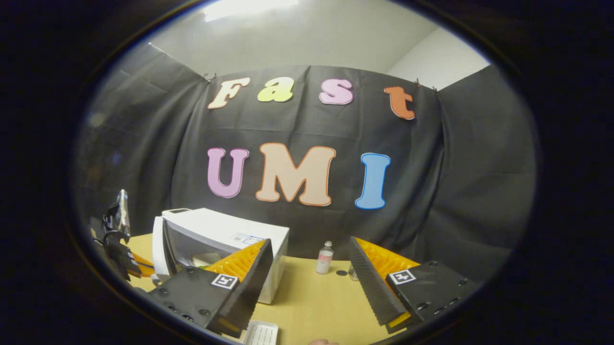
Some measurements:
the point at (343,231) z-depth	686 millimeters
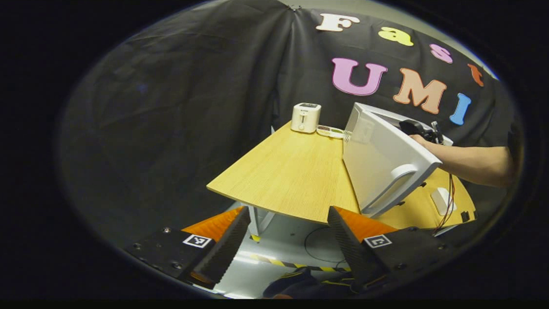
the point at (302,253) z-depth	872 millimeters
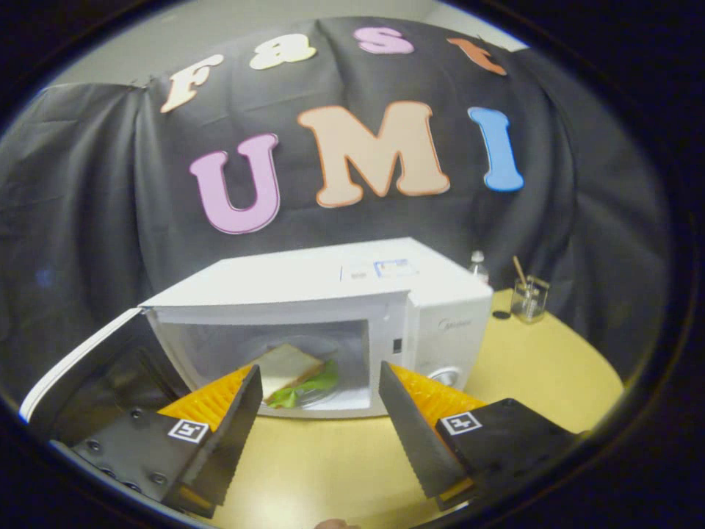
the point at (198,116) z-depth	444 millimeters
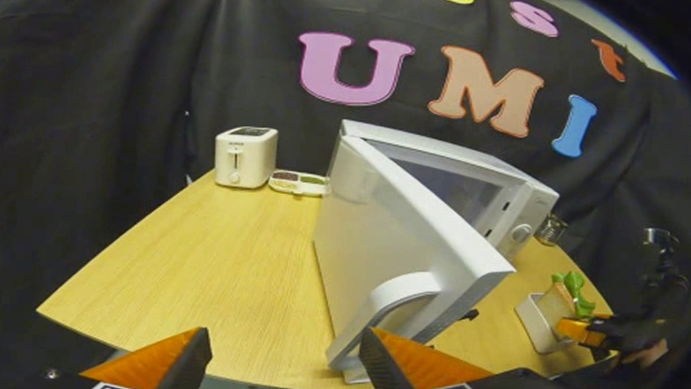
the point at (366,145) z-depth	388 millimeters
